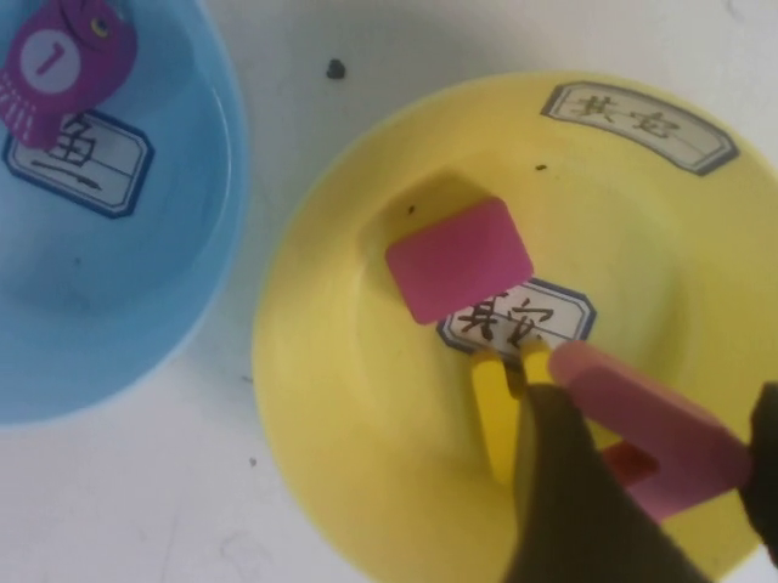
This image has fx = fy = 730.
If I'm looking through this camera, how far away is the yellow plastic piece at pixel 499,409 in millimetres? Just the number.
187
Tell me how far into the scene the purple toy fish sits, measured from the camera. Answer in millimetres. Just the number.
180
